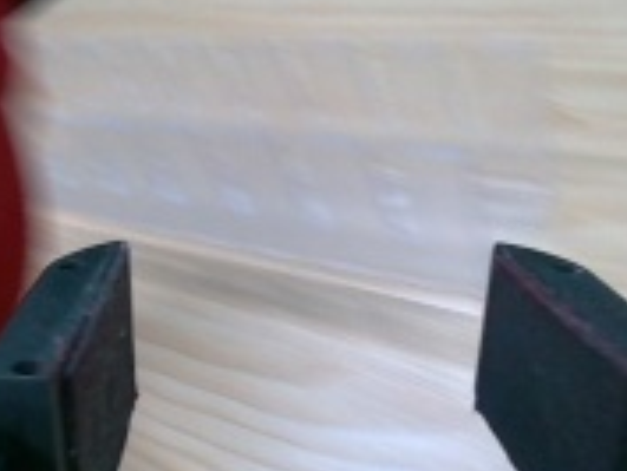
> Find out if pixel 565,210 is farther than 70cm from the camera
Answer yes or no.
no
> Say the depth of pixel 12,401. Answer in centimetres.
6.9cm
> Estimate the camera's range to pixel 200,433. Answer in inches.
10.7in
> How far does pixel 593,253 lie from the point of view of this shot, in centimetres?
29.2cm
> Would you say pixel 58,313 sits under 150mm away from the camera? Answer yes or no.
yes
